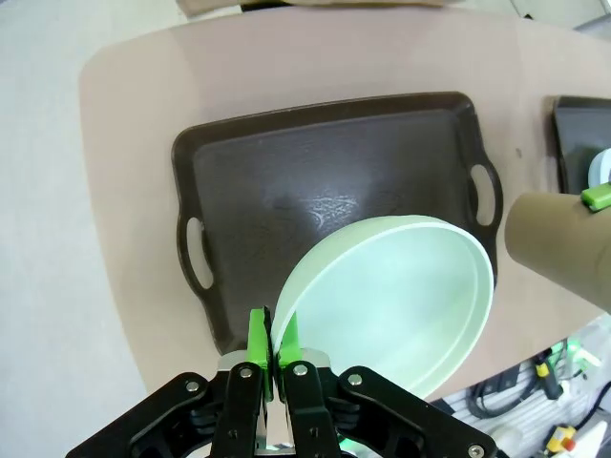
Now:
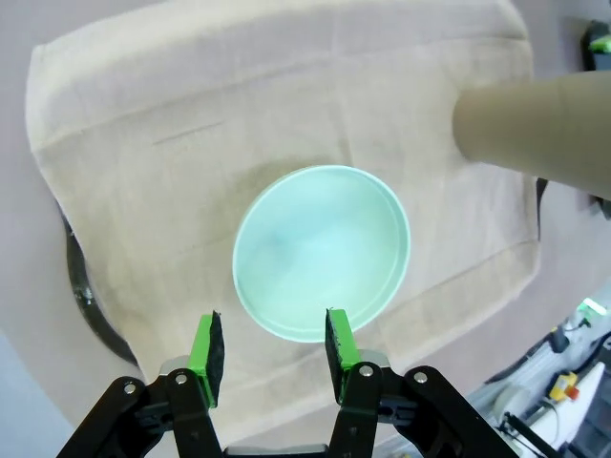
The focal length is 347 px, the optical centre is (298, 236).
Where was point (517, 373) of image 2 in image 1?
[512, 415]
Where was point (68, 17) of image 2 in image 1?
[194, 88]
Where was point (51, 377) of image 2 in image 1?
[133, 310]
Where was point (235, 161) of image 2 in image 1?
[283, 187]
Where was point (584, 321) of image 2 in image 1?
[580, 372]
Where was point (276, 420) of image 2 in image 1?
hidden
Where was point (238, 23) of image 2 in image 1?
[292, 109]
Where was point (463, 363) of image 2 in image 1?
hidden
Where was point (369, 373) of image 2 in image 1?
on the gripper
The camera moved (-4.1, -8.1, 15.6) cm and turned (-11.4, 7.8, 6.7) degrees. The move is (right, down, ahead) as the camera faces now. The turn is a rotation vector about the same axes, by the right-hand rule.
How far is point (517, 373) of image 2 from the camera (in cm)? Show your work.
In image 1: (512, 415)
Lens distortion: too large to triangulate
Estimated depth ≈ 66.9 cm
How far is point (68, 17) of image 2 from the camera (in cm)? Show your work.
In image 1: (194, 88)
Lens distortion: too large to triangulate
Estimated depth ≈ 16.9 cm
